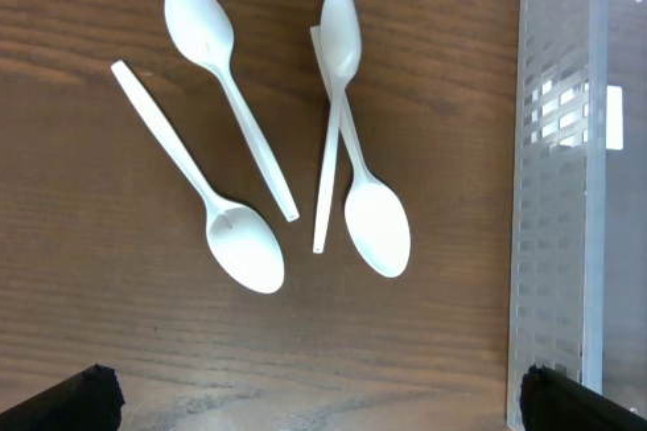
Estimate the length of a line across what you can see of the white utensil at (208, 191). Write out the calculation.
Real size ≈ 16.9 cm
Edges: (121, 60), (274, 290)
Apparent size = √((274 − 121)² + (290 − 60)²) = 276 px
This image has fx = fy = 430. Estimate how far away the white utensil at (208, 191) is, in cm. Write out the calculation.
Depth = focal length × real size ÷ apparent size = 430 × 16.9 ÷ 276 = 26.3 cm
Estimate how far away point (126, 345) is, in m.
0.254
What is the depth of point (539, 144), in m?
0.259
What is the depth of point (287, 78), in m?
0.273
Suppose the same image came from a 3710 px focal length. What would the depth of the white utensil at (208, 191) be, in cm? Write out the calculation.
Depth = focal length × real size ÷ apparent size = 3710 × 16.9 ÷ 276 = 227.2 cm
